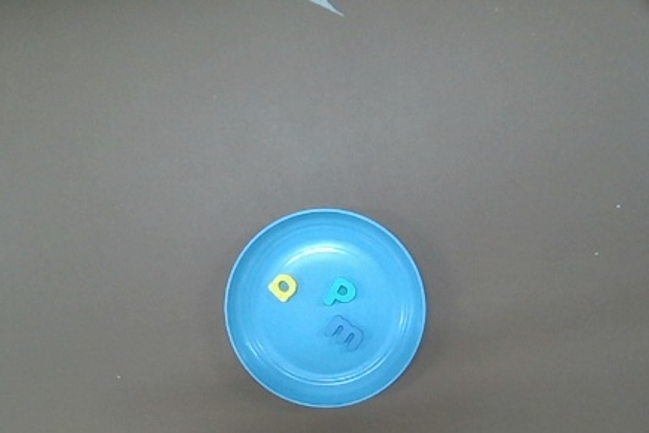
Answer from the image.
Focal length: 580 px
[request] Looking at the picture, what's the actual width of the blue plate @ (325,308) (cm)? Format: JSON
[reply] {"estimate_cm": 19.7}
